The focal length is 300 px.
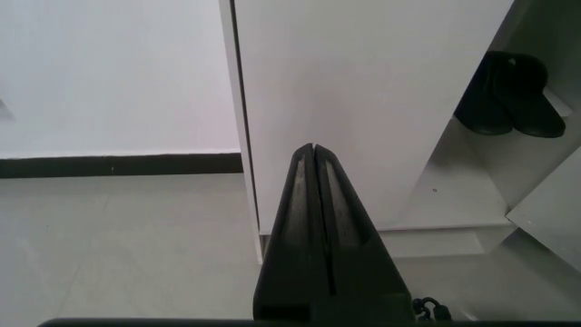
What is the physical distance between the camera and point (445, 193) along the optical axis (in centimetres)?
66.2

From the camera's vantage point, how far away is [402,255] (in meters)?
0.71

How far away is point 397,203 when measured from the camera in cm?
53.0

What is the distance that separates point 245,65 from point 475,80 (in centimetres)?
42.0

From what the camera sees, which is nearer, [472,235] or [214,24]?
[214,24]

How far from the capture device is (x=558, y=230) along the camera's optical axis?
21.31 inches

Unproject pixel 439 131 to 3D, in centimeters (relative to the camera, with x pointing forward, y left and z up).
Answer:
(40.4, -20.5, 4.8)

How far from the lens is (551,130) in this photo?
0.44 metres

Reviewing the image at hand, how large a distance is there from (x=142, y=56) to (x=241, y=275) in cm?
52.8

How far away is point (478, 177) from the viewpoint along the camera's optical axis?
69.2cm

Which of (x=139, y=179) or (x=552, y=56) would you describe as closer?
(x=552, y=56)

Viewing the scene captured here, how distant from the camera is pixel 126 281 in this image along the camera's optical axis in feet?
2.24

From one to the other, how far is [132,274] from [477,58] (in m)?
0.77

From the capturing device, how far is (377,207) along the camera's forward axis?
53.5cm

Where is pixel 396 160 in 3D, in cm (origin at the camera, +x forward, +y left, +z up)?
(44.3, -16.0, 0.9)

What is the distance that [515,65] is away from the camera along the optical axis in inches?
20.05

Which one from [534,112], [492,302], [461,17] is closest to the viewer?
[461,17]

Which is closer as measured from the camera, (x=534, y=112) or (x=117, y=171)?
(x=534, y=112)

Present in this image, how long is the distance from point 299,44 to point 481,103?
354 mm

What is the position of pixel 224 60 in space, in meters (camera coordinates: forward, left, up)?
(0.631, 0.136, 0.225)

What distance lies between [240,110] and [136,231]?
58.0cm

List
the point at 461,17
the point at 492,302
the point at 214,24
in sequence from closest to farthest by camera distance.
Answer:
the point at 461,17 → the point at 214,24 → the point at 492,302

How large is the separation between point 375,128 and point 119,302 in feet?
2.15
